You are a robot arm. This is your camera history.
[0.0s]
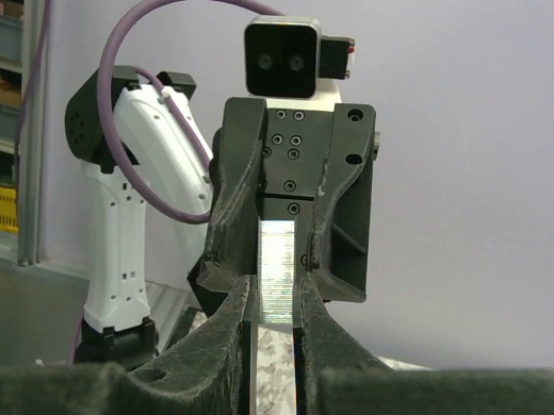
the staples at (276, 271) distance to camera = 5.6 inches
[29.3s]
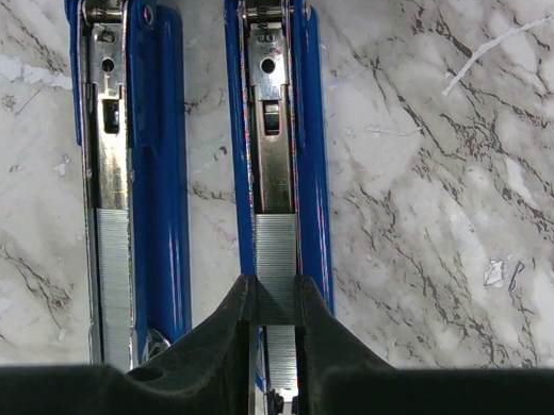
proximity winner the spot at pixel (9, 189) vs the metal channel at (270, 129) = The metal channel at (270, 129)
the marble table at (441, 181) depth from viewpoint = 6.7 inches
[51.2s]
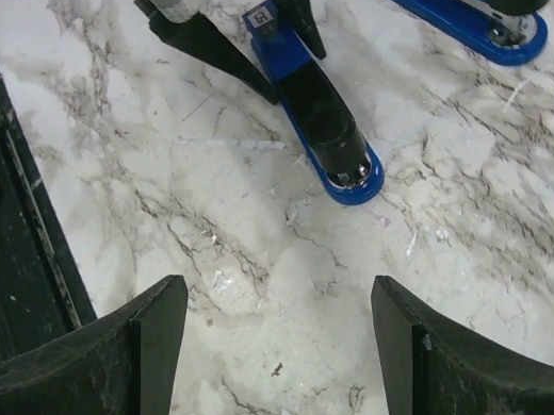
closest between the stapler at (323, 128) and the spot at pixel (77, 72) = The stapler at (323, 128)
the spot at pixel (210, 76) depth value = 14.0 inches
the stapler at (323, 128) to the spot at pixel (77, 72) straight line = 10.6 inches
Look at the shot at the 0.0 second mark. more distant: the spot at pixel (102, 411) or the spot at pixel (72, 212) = The spot at pixel (72, 212)
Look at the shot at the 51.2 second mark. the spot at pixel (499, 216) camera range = 9.8 inches
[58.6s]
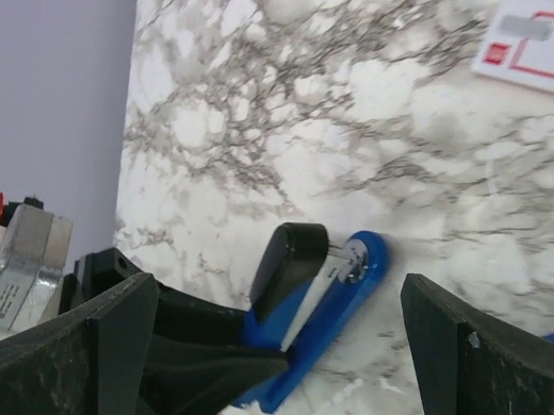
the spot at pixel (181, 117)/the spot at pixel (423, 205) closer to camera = The spot at pixel (423, 205)
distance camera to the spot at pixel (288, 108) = 14.5 inches
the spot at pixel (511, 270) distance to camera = 8.7 inches
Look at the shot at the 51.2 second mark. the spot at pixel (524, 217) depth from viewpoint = 9.6 inches
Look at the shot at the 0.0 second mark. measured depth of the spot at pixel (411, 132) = 29.4 inches
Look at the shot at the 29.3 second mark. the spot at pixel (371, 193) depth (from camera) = 6.8 inches
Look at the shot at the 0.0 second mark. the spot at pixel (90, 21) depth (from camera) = 28.8 inches
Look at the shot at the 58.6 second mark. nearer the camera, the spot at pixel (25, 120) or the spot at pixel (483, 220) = The spot at pixel (483, 220)
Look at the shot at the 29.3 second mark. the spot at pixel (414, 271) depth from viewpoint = 7.0 inches
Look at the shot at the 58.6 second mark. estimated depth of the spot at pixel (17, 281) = 7.2 inches
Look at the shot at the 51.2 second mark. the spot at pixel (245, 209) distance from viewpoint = 12.1 inches
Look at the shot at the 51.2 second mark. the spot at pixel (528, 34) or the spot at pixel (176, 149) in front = The spot at pixel (528, 34)
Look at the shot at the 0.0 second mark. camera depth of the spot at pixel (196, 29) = 28.6 inches
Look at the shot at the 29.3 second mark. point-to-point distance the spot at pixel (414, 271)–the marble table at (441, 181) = 1.4 inches
